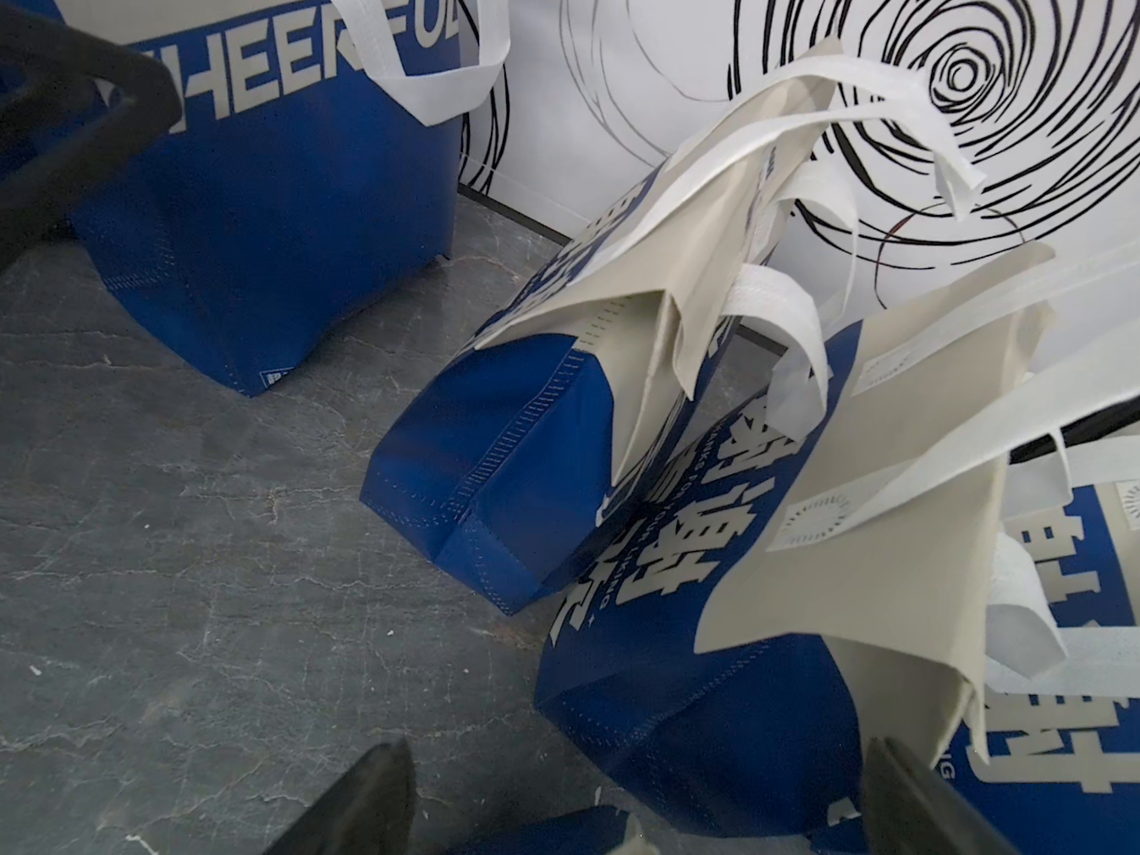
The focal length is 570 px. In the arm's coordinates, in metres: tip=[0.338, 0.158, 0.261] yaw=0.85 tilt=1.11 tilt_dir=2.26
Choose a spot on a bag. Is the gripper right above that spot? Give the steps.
Bag: pixel (512, 464)
Where the gripper would land: (493, 838)
Gap right in the picture ~ -0.024 m, after correcting for the viewing angle (in raw pixels, the point is right of the landing spot)
Gap up in the picture ~ 0.137 m
Picture right, in the arm's axes = (cos(yaw), sin(yaw)) = (cos(0.85), sin(0.85)) = (0.660, 0.751)
Picture up, in the arm's axes = (-sin(yaw), cos(yaw)) = (-0.751, 0.660)
Move = gap right * picture right + gap up * picture up = -0.024 * (0.660, 0.751) + 0.137 * (-0.751, 0.660) = (-0.119, 0.072) m
New position = tip + move = (0.338, 0.158) + (-0.119, 0.072) = (0.219, 0.230) m
Distance to move = sqrt((-0.119)**2 + 0.072**2) = 0.139 m
Lined up (within 0.02 m)? 0.139 >= 0.02, so no
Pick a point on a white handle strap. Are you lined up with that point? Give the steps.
White handle strap: pixel (360, 9)
Where the gripper would land: (493, 838)
Gap right in the picture ~ -0.129 m
Gap up in the picture ~ 0.294 m
Picture right, in the arm's axes = (cos(yaw), sin(yaw)) = (cos(0.85), sin(0.85)) = (0.660, 0.751)
Picture up, in the arm's axes = (-sin(yaw), cos(yaw)) = (-0.751, 0.660)
Move = gap right * picture right + gap up * picture up = -0.129 * (0.660, 0.751) + 0.294 * (-0.751, 0.660) = (-0.306, 0.097) m
New position = tip + move = (0.338, 0.158) + (-0.306, 0.097) = (0.032, 0.255) m
Distance to move = sqrt((-0.306)**2 + 0.097**2) = 0.321 m
Lined up (within 0.02 m)? 0.321 >= 0.02, so no
